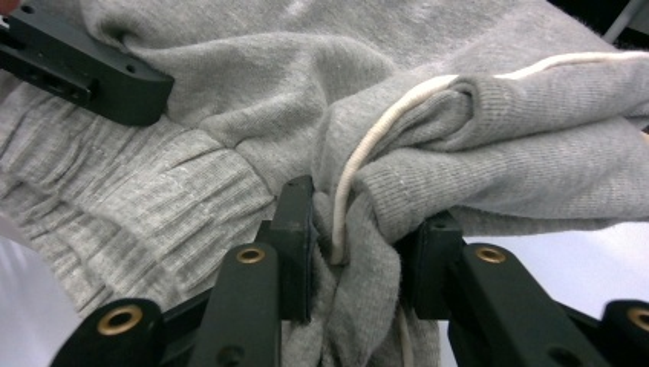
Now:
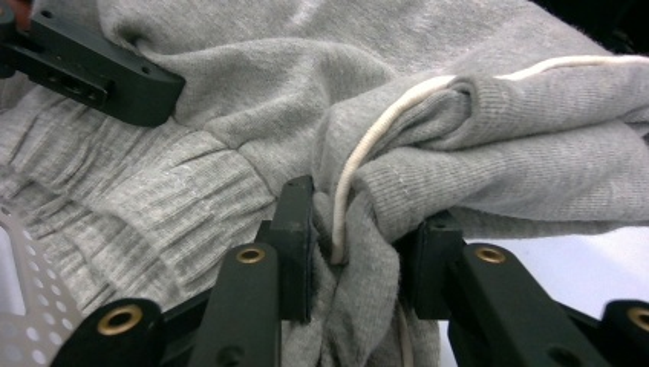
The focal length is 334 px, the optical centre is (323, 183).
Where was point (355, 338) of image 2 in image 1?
moved
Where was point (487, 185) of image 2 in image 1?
moved
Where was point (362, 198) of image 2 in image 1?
moved
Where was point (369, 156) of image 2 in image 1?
moved
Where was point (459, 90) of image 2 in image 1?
moved
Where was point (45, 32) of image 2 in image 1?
moved
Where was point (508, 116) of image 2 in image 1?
moved
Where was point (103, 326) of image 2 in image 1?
on the gripper
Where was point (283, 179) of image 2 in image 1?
moved
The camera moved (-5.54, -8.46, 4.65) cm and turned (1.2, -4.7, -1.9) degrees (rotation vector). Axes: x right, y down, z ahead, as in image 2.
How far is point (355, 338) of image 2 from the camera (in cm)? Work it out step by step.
Match in image 1: it moved, so can't triangulate
Depth by eye ≈ 7.3 cm
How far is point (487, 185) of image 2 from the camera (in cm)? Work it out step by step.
Match in image 1: it moved, so can't triangulate
Depth by eye ≈ 7.3 cm
